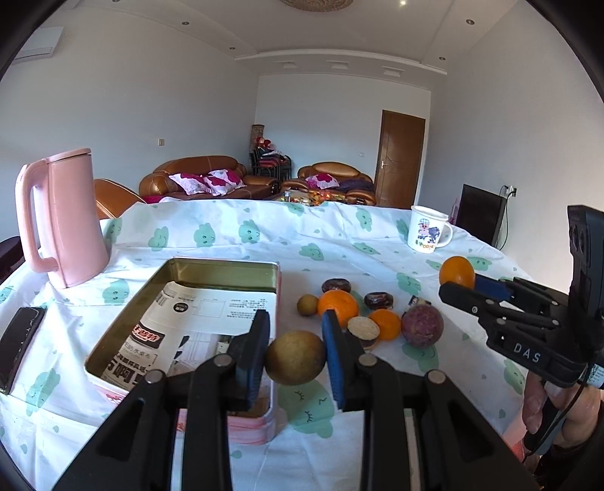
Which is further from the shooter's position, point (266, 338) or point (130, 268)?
point (130, 268)

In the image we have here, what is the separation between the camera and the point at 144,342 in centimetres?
18.7

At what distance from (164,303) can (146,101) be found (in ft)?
9.664

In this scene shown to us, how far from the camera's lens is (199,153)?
120.11 inches

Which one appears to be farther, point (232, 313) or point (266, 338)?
point (232, 313)

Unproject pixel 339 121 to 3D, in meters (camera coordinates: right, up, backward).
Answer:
(0.851, 2.675, -3.891)

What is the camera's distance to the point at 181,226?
42.9cm

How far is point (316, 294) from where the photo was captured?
0.311 meters

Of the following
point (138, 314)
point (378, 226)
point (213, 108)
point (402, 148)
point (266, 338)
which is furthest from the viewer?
point (402, 148)

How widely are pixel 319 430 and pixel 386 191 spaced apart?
4617 millimetres

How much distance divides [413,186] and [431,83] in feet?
7.196

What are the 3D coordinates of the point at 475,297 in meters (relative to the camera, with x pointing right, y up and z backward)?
(0.135, -0.030, -0.133)

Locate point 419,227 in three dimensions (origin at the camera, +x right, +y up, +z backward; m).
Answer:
(0.292, 0.071, -0.483)

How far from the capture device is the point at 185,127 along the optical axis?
2.619m

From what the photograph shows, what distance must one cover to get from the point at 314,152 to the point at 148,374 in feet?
15.504

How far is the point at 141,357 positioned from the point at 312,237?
398mm

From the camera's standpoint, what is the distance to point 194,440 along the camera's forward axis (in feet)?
0.139

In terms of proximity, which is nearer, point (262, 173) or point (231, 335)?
point (231, 335)

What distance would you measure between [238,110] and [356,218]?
4308 millimetres

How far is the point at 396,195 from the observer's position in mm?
4127

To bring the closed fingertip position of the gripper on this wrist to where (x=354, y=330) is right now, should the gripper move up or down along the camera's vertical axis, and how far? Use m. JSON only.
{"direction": "down", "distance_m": 0.035}

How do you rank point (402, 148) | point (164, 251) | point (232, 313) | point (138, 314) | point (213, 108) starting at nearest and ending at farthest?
point (138, 314) → point (232, 313) → point (164, 251) → point (213, 108) → point (402, 148)

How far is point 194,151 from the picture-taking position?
2.941 meters

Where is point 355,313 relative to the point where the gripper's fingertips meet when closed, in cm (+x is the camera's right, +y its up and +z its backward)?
(6.7, -2.6, -11.3)

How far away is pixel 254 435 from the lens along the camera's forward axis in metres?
0.114

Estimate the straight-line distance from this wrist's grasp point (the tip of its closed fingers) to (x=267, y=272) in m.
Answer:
0.166

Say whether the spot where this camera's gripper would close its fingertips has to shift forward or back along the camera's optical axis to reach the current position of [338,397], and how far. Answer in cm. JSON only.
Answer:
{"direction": "back", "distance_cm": 5.9}
